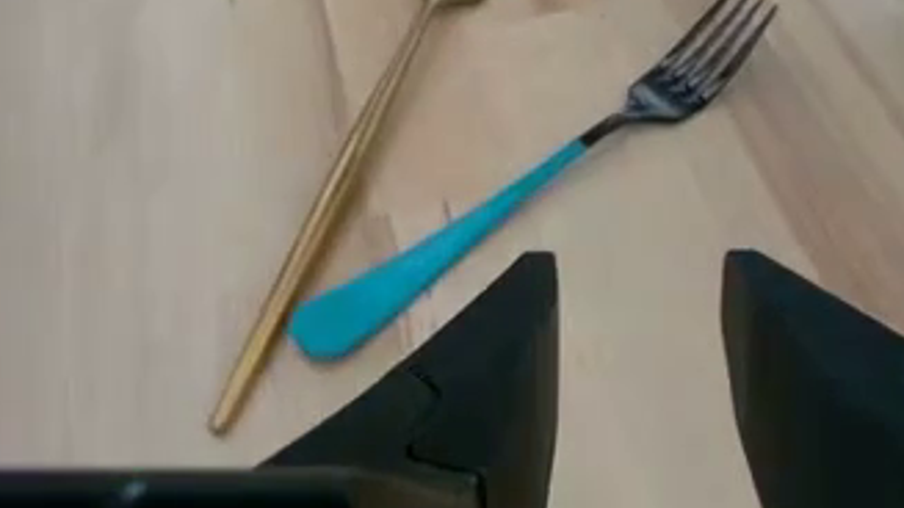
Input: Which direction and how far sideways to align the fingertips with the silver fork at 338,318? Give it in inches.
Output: left 2.8 in
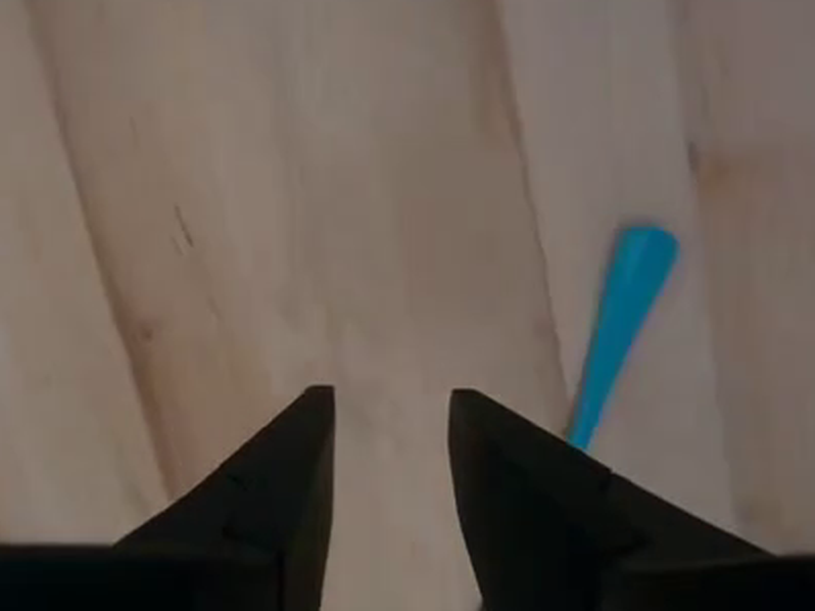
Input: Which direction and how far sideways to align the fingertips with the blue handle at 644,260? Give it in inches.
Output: right 3.3 in
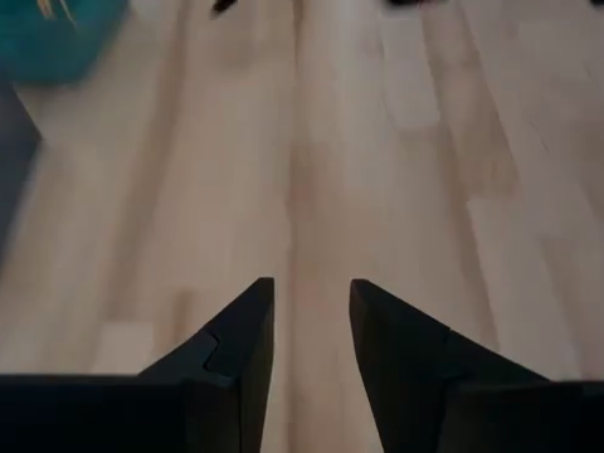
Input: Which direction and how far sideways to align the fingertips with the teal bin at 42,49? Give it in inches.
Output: left 9.5 in
